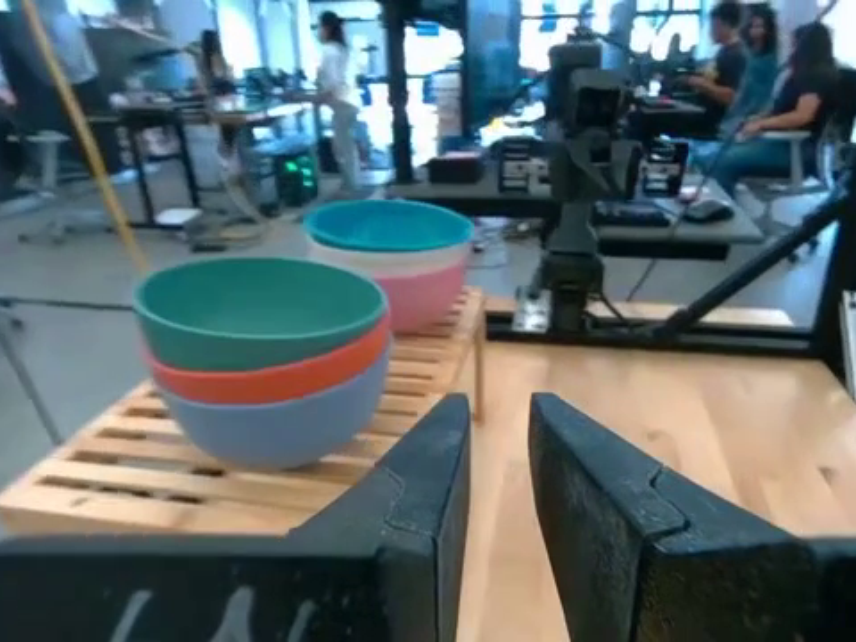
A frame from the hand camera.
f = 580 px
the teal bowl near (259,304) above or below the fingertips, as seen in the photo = above
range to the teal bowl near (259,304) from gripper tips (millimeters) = 344
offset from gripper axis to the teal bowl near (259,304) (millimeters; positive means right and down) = (-150, 72)
